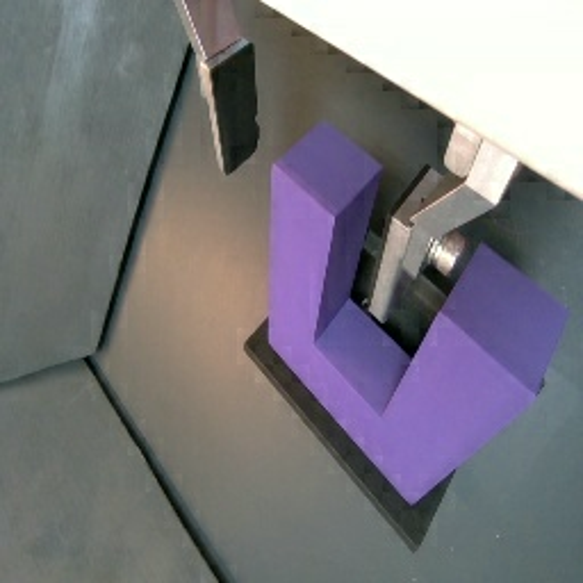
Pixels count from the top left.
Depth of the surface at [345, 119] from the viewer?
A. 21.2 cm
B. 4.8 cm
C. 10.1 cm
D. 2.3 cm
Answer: A.
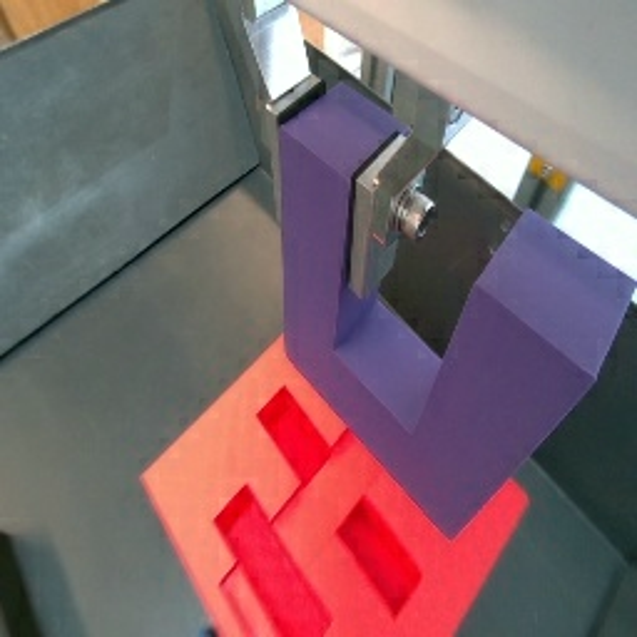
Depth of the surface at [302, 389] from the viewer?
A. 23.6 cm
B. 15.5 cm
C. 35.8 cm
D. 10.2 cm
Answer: C.
